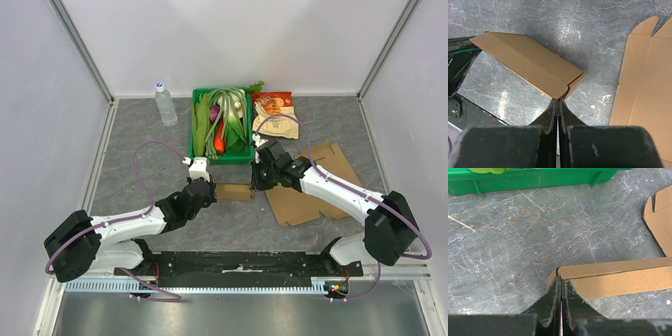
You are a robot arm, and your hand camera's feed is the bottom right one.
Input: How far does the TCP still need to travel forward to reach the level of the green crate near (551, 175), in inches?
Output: The forward offset of the green crate near (551, 175) from the gripper's fingertips along the tool axis is 5.4 inches.
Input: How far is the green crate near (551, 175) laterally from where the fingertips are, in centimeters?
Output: In the left-right direction, the green crate near (551, 175) is displaced from the claw by 1.2 centimeters left.
